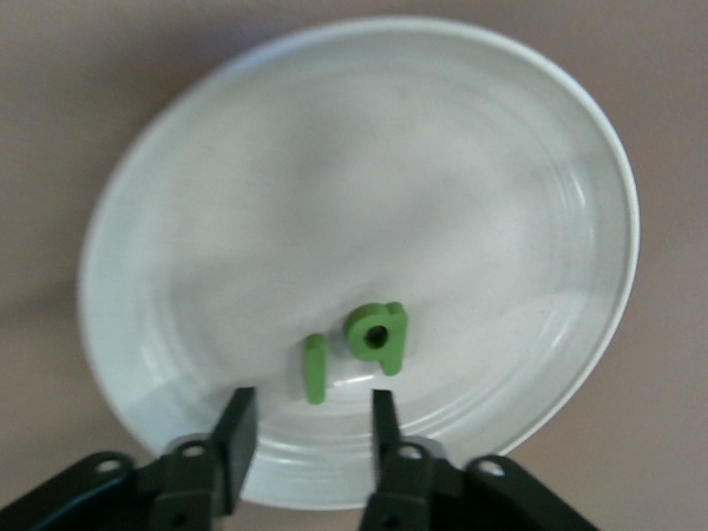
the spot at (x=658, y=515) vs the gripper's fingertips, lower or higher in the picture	lower
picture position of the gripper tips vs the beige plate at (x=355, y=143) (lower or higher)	lower
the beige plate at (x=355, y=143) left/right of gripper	right
